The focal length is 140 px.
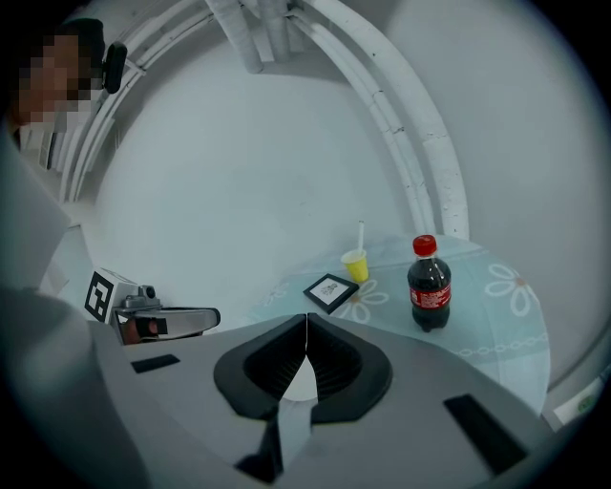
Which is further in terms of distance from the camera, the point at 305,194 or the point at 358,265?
the point at 305,194

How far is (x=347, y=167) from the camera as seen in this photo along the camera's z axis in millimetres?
735

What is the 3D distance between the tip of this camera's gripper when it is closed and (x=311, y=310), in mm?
308

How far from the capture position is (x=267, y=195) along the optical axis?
2.608 feet

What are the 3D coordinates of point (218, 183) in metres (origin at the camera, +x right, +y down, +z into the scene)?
(-0.551, -0.380, 0.782)

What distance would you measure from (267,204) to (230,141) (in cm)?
47.5

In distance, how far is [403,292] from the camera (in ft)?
0.924

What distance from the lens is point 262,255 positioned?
0.885m

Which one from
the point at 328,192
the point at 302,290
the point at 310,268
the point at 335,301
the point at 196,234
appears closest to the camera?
the point at 335,301

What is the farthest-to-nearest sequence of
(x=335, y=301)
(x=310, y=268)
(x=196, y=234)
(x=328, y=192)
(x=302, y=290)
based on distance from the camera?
1. (x=196, y=234)
2. (x=328, y=192)
3. (x=310, y=268)
4. (x=302, y=290)
5. (x=335, y=301)

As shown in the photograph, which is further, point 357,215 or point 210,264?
point 210,264

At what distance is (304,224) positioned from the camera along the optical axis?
2.715 feet

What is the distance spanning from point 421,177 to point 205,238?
3.935 feet

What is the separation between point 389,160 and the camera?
27.58 inches

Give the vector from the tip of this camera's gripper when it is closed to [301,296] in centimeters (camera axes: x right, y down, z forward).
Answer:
(-1.0, 12.4, 36.9)

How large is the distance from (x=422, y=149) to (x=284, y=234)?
29.39 inches

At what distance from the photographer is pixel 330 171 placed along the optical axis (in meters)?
0.747

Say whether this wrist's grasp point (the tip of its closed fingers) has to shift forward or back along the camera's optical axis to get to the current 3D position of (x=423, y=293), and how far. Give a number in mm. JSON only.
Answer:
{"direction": "forward", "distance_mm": 47}

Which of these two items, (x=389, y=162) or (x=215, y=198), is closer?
(x=389, y=162)

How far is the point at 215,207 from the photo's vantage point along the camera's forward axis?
2.689 feet

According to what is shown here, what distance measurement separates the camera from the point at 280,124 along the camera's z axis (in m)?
0.688

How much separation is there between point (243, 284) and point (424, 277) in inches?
39.67

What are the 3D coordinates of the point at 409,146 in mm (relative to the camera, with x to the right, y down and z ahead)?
(344, -329, 367)

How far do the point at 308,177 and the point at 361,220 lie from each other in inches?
15.24

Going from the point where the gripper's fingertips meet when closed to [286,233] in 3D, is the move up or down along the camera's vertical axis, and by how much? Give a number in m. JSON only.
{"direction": "up", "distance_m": 0.119}

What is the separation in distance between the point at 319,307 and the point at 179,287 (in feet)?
4.323

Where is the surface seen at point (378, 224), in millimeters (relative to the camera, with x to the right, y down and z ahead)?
(429, -117, 800)
